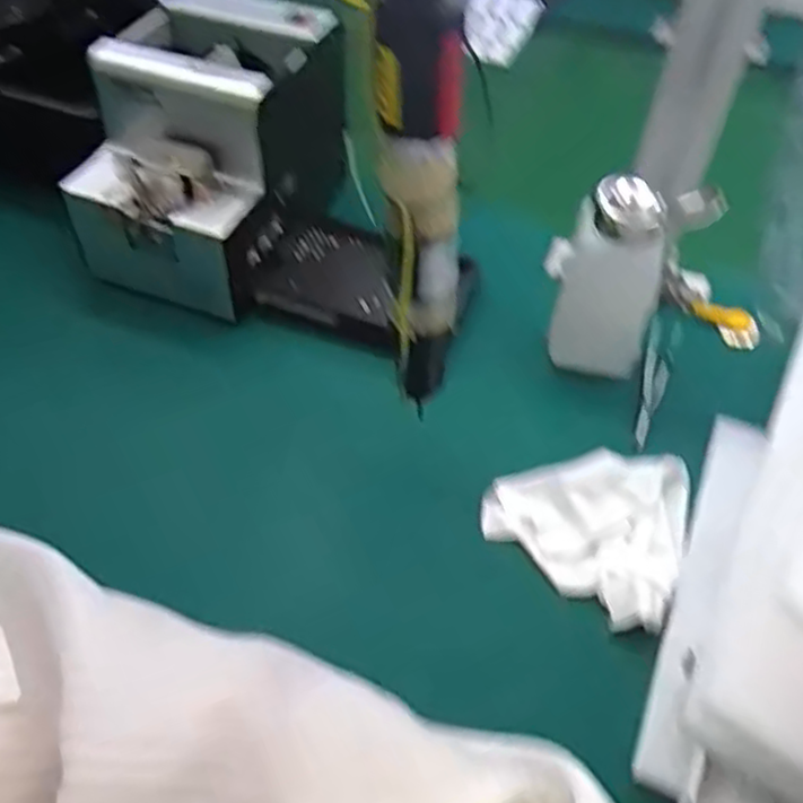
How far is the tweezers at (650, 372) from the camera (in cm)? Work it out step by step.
Edges: (658, 312), (642, 451)
Actual span parallel to the image plane ≈ 8.9 cm
Apparent span = sqrt((658 - 642)^2 + (451 - 312)^2) = 140 px
Focal length ≈ 830 px
Depth = focal length * actual span / apparent span = 830 * 8.9 / 140 = 52.8 cm
